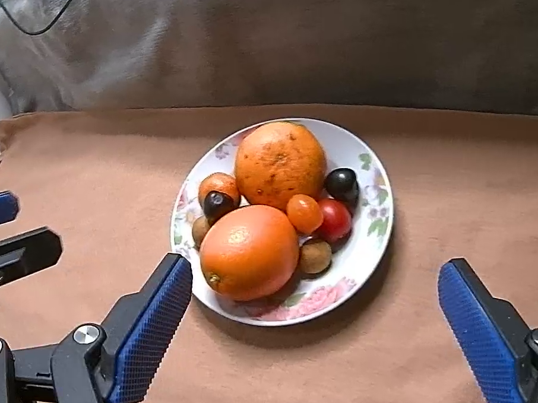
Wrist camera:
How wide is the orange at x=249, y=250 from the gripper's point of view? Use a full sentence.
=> To grasp the orange at x=249, y=250, the gripper must open about 6.7 cm.
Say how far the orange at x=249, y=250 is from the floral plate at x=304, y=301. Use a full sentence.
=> Measured point to point, the orange at x=249, y=250 and the floral plate at x=304, y=301 are 5.6 cm apart.
